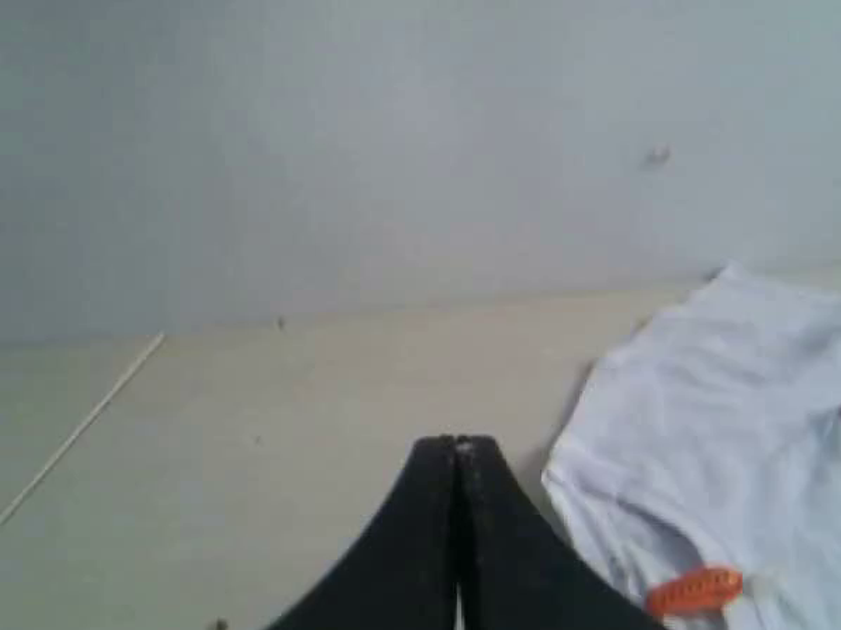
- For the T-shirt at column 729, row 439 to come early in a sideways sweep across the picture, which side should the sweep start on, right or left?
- Right.
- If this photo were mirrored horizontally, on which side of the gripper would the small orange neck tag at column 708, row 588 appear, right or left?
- Left.
